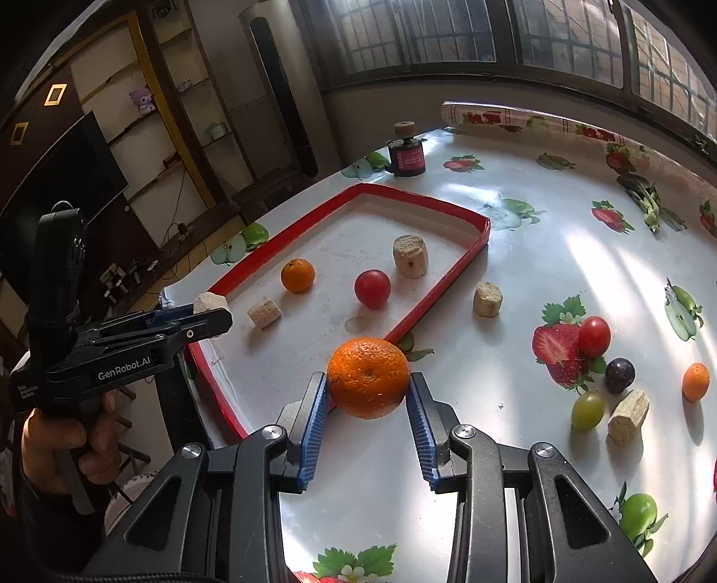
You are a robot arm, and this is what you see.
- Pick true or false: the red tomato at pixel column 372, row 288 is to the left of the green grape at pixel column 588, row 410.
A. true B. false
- A
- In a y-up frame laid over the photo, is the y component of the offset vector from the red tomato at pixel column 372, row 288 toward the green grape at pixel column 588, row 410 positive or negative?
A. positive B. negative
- B
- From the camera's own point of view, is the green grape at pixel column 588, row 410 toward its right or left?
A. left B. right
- B
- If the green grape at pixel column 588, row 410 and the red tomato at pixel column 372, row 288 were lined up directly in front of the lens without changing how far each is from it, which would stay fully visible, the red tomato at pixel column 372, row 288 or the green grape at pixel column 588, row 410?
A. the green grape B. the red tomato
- A
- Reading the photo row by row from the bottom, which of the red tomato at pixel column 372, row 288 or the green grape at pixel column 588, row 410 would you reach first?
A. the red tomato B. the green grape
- B
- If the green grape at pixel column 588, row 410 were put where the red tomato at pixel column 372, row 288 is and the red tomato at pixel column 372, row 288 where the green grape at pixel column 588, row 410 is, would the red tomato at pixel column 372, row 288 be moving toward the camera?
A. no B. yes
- B
